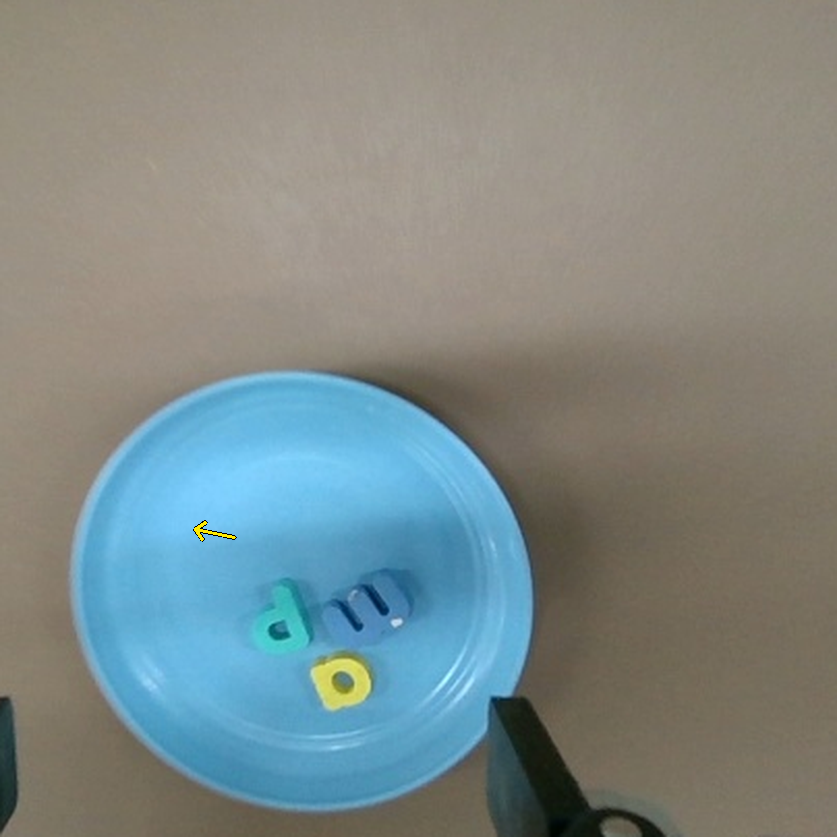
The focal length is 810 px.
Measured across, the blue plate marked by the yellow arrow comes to 196 mm.
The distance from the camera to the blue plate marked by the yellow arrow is 359 mm.
